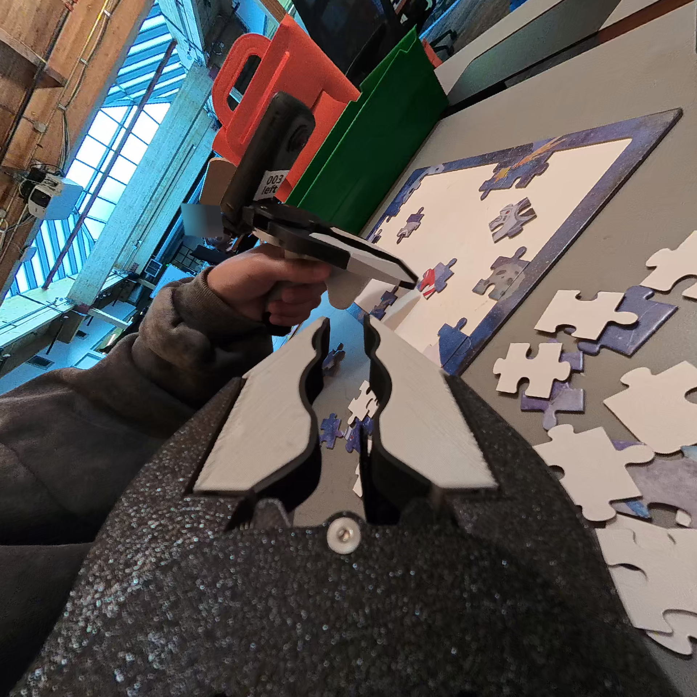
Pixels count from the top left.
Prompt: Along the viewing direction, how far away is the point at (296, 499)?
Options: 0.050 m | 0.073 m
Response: 0.073 m

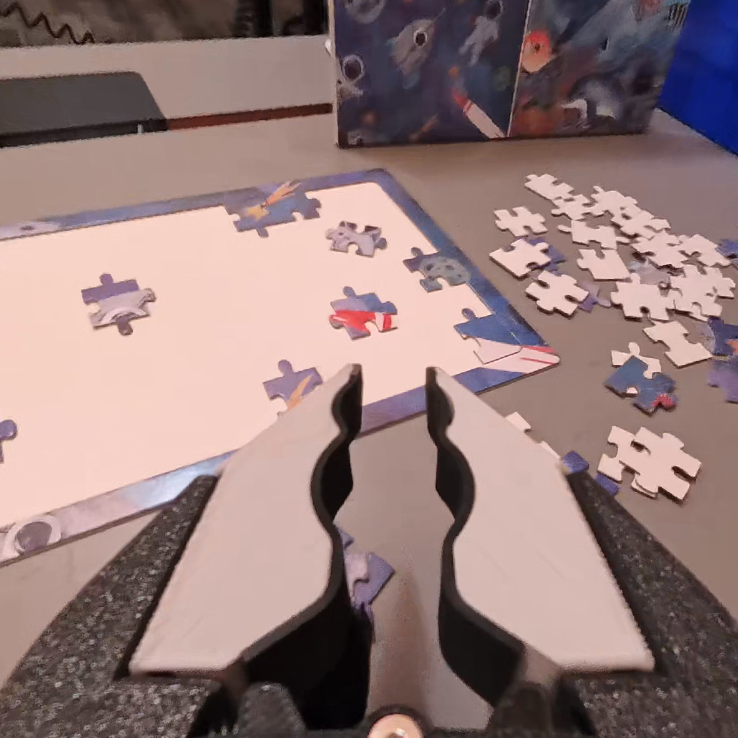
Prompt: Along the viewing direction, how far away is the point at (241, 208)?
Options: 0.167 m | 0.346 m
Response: 0.346 m

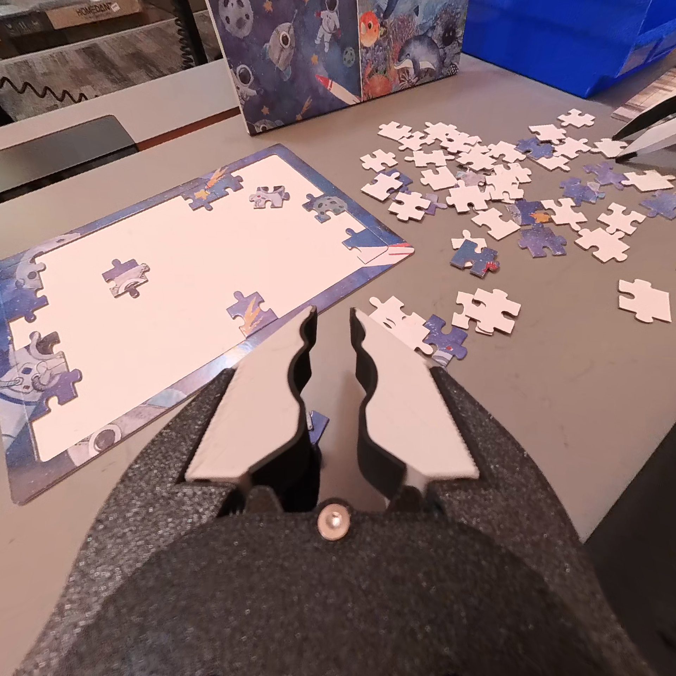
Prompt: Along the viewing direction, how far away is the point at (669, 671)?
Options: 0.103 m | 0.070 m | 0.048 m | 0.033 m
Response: 0.103 m

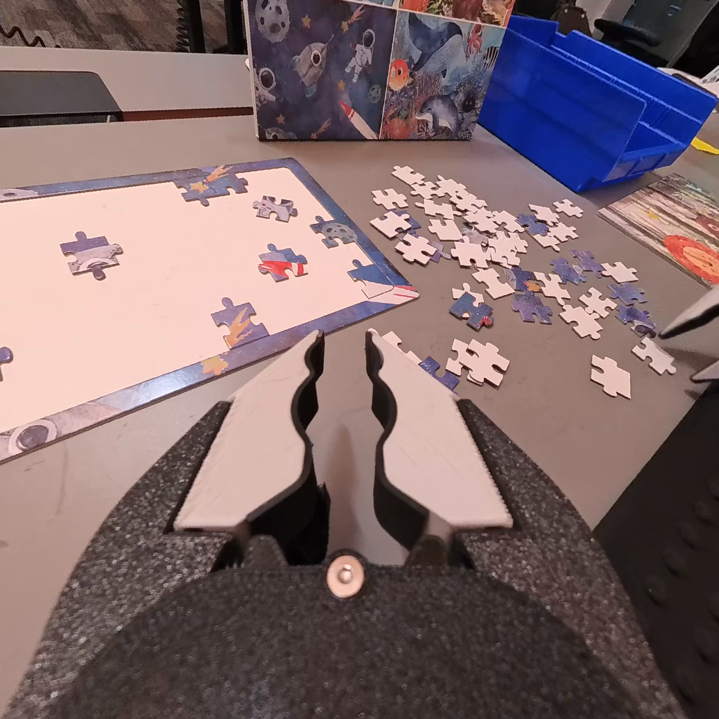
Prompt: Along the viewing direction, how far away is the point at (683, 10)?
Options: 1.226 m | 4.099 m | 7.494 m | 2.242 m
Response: 4.099 m

